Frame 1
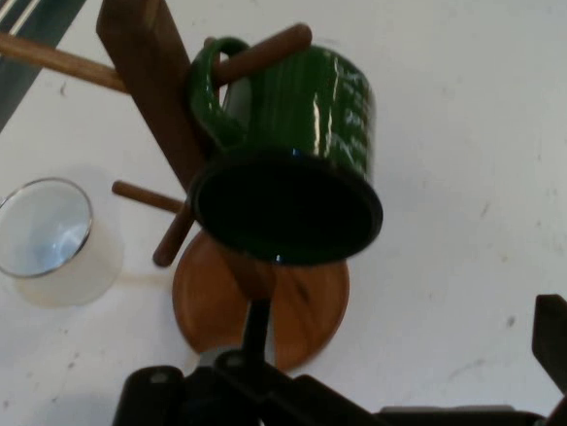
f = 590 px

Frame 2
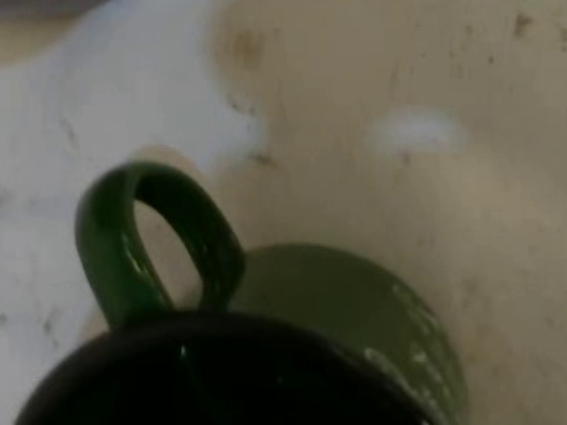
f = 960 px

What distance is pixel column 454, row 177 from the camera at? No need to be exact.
approx. 22 cm
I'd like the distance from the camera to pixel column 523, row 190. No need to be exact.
approx. 21 cm
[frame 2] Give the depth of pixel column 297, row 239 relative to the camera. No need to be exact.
approx. 23 cm
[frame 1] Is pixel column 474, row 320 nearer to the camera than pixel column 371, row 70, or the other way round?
pixel column 474, row 320
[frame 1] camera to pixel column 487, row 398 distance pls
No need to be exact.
approx. 44 cm
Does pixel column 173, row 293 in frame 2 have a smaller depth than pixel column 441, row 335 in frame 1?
yes
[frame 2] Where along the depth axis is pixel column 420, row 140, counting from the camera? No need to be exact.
approx. 22 cm
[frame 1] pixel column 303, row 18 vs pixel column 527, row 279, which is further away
pixel column 303, row 18
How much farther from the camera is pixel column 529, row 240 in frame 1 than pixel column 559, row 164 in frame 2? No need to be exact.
28 cm
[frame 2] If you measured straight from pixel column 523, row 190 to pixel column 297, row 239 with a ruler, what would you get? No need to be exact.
approx. 5 cm
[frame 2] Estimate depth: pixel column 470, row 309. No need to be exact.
approx. 22 cm
